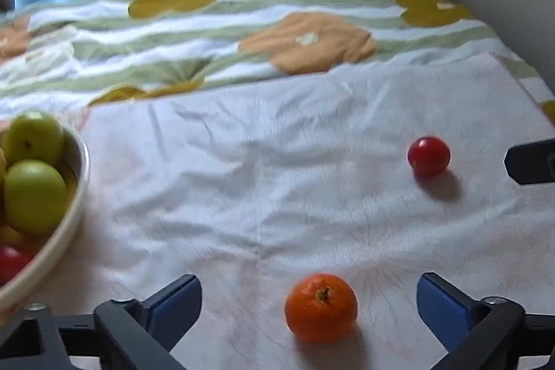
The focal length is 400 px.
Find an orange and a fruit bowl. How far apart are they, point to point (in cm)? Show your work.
Orange: at (322, 302), depth: about 19.9 cm
Fruit bowl: at (0, 299), depth: about 18.4 cm
Offset across the image: about 19.3 cm
Depth offset = 19.9 - 18.4 = 1.5 cm
Straight-line distance = sqrt(offset across the image^2 + depth offset^2) = sqrt(19.3^2 + 1.5^2) = 19.4 cm
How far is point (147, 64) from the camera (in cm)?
77.5
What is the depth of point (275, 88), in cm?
38.0
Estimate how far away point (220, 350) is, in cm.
20.6
